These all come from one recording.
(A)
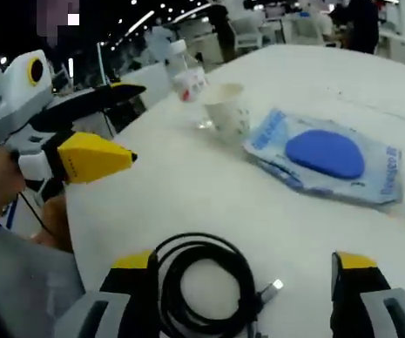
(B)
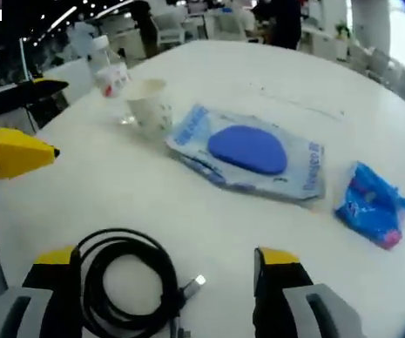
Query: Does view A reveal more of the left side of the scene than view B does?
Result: yes
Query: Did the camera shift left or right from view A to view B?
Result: right
